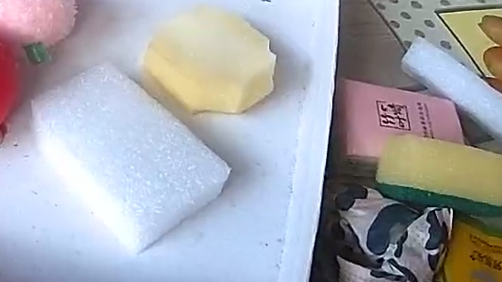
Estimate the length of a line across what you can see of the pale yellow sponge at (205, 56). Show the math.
Real size ≈ 6.7 cm
Edges: (163, 23), (259, 99)
Size in the image = sqrt((259 - 163)^2 + (99 - 23)^2) = 122 px
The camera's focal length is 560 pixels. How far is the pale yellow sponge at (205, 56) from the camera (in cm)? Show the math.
Distance from the camera = focal length * real size / size in the image = 560 * 6.7 / 122 = 30.8 cm
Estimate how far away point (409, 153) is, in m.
0.238
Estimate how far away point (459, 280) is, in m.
0.231
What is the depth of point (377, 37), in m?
0.377
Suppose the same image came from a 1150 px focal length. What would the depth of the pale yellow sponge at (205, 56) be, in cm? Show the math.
Distance from the camera = focal length * real size / size in the image = 1150 * 6.7 / 122 = 63.2 cm
